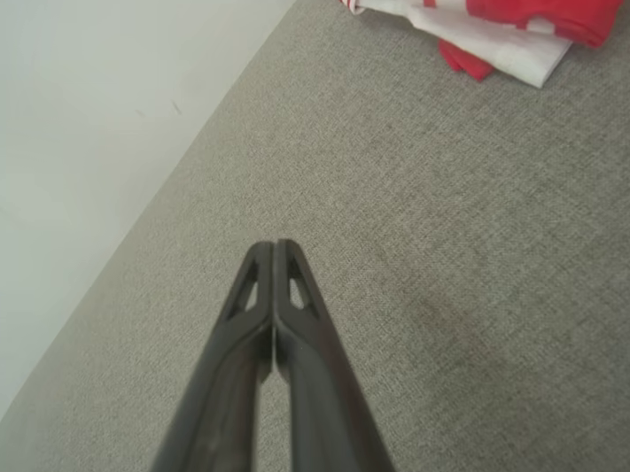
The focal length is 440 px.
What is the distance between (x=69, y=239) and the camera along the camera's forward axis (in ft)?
2.027

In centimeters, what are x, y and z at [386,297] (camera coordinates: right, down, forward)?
(2.5, 2.2, 15.7)

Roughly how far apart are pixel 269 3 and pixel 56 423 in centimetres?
48.3

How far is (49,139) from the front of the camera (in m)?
0.531

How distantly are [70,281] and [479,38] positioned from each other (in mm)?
689

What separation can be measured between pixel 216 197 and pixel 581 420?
0.232 meters

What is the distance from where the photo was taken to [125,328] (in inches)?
11.81

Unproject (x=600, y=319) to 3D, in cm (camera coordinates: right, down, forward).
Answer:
(7.2, 2.1, 11.3)

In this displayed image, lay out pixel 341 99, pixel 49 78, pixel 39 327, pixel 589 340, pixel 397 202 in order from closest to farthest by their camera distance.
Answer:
pixel 589 340, pixel 397 202, pixel 341 99, pixel 49 78, pixel 39 327

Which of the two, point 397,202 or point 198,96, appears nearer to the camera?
point 397,202

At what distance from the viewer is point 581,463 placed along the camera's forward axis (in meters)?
0.103

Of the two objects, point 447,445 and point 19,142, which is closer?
point 447,445

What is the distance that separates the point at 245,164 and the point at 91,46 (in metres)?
0.344

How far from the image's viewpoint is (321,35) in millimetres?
278

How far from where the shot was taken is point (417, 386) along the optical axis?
0.136 meters

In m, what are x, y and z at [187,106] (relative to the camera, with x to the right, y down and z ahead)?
(-0.166, -0.167, 0.557)

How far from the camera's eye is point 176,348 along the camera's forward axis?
0.234m

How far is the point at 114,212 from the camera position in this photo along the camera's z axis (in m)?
0.615

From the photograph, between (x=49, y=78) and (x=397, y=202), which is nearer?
(x=397, y=202)

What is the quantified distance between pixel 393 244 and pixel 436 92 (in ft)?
0.217

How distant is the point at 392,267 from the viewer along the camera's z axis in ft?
0.528

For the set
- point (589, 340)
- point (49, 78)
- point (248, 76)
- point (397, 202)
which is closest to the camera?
point (589, 340)
